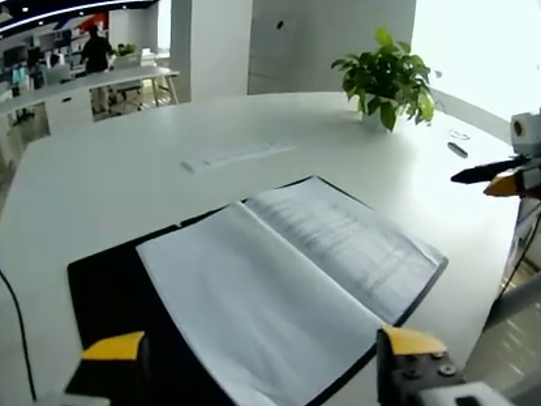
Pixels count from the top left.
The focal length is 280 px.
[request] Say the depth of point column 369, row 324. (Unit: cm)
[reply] approx. 27.2 centimetres
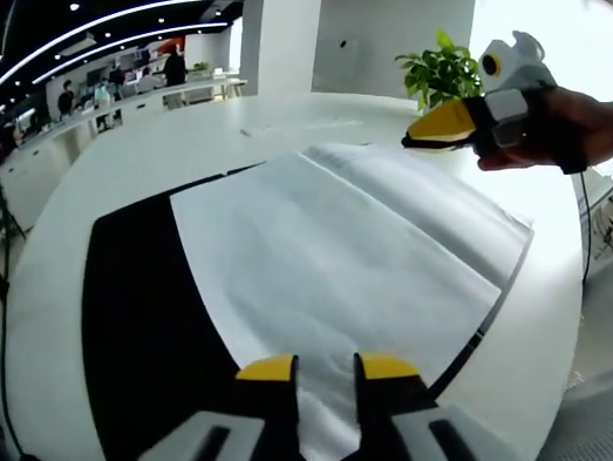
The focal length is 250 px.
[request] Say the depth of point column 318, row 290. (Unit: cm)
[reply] approx. 16.1 centimetres
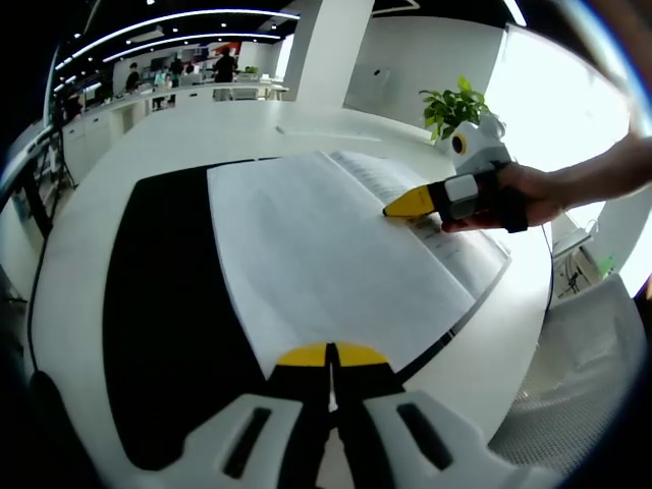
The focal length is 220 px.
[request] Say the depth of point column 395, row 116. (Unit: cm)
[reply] approx. 252.6 centimetres
